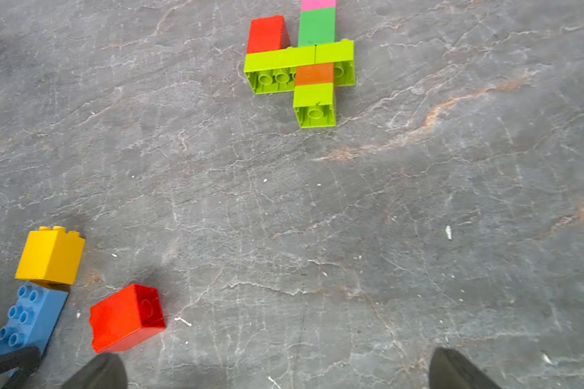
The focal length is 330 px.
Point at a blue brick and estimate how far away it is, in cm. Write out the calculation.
Pixel: (34, 312)
Endpoints: (8, 316), (50, 334)
Size in pixels = sqrt((50 - 8)^2 + (334 - 316)^2) = 46 px
Actual size: about 3.6 cm
Depth = focal length * actual size / size in pixels = 330 * 3.6 / 46 = 25.8 cm
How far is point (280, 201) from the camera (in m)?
0.27
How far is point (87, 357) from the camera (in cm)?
26.6
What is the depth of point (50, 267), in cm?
27.5
